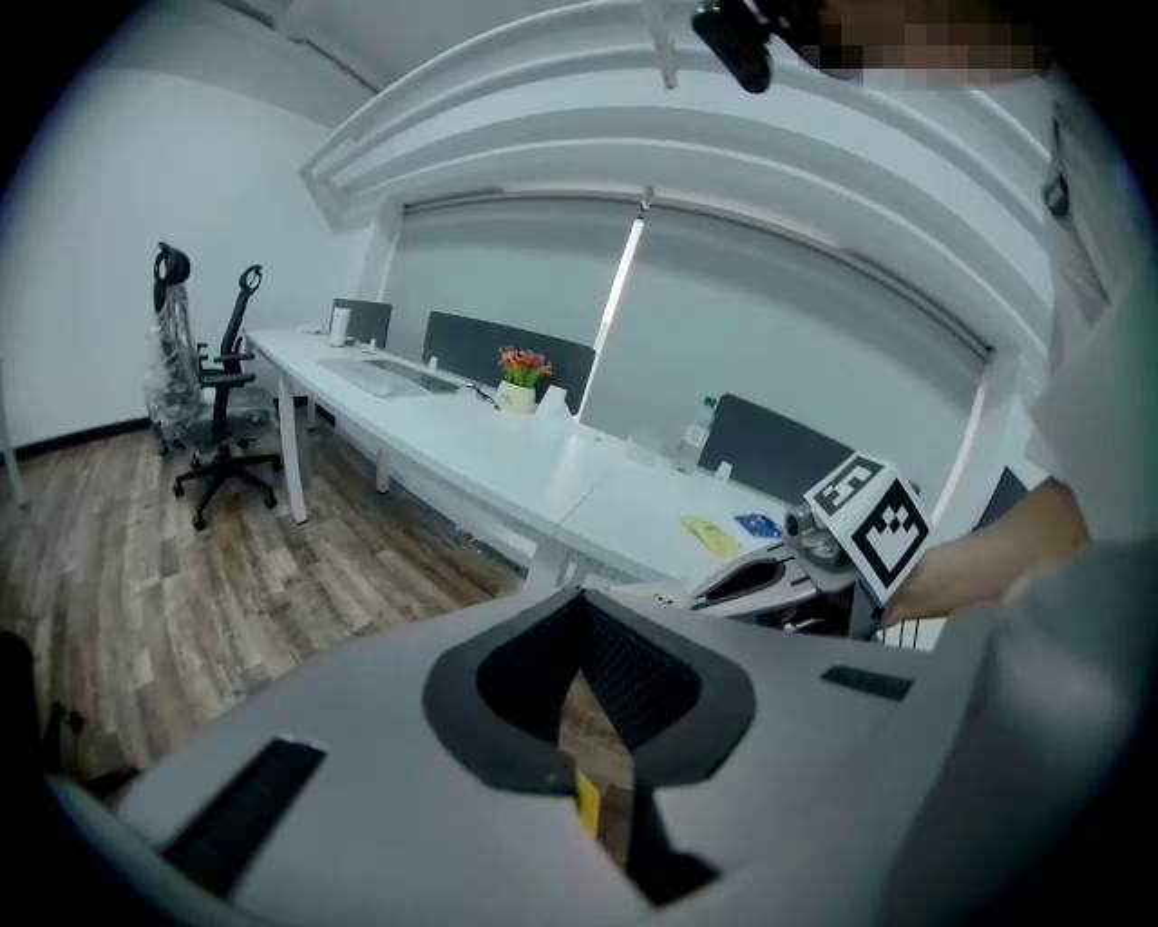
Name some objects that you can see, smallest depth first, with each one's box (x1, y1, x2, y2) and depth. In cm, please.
- yellow packet: [680, 516, 742, 559], 39.8 cm
- blue packet: [735, 514, 782, 540], 50.0 cm
- white cup: [626, 425, 662, 467], 69.6 cm
- clear plastic bottle: [673, 397, 717, 473], 71.4 cm
- potted flower plant: [498, 346, 554, 413], 78.5 cm
- white cup: [329, 308, 351, 348], 99.6 cm

